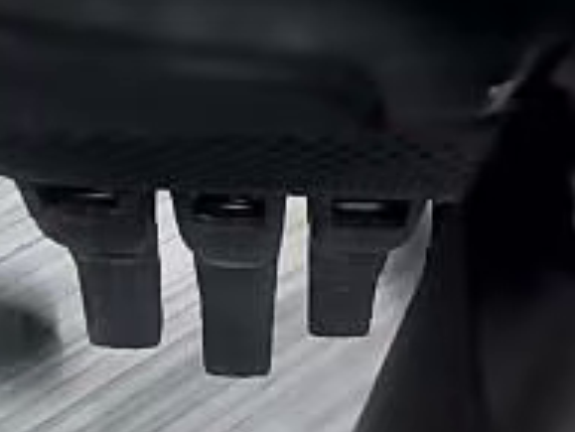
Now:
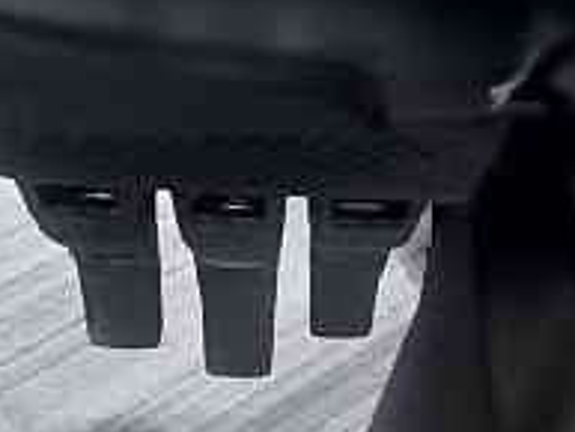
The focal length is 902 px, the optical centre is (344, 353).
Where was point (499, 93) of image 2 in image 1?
on the gripper
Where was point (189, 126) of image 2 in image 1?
on the gripper
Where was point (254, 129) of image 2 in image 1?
on the gripper
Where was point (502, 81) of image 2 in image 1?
on the gripper
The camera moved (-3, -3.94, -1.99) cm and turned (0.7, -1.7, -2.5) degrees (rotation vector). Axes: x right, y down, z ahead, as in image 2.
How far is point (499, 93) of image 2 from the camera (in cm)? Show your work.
In image 1: it moves with the camera, so can't triangulate
Depth by eye ≈ 6.5 cm
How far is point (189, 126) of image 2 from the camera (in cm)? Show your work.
In image 1: it moves with the camera, so can't triangulate
Depth by eye ≈ 7.5 cm
